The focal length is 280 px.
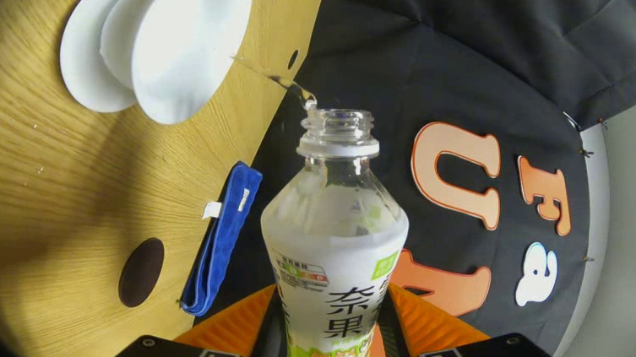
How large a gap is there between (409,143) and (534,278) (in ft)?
2.03

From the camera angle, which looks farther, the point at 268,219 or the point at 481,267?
the point at 481,267

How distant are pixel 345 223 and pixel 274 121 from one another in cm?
56.3

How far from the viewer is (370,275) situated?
8.6 centimetres

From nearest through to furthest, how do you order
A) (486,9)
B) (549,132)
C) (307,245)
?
(307,245), (486,9), (549,132)

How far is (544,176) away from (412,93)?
560mm

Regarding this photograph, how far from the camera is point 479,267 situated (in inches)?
21.55

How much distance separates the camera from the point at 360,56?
1.999ft

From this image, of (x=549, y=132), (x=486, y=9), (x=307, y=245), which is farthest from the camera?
(x=549, y=132)

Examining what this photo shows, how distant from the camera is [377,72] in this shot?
612 millimetres

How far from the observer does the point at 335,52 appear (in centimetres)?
60.2

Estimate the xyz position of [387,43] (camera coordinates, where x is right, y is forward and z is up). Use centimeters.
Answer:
(17.9, 60.8, 40.0)

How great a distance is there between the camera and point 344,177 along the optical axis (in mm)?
90

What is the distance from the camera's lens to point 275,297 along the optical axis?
0.396 ft

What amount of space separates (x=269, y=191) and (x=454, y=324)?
528 millimetres

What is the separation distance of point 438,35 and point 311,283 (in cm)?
81.9

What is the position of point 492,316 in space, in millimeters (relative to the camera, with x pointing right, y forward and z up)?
(458, 517, -425)

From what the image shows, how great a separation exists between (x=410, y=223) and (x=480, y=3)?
0.76 m

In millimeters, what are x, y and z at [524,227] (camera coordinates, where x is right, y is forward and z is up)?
(587, 597, -168)

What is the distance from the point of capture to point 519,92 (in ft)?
2.11

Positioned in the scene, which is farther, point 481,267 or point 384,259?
point 481,267

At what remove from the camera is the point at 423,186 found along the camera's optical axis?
0.59 m

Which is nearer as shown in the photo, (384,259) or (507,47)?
(384,259)
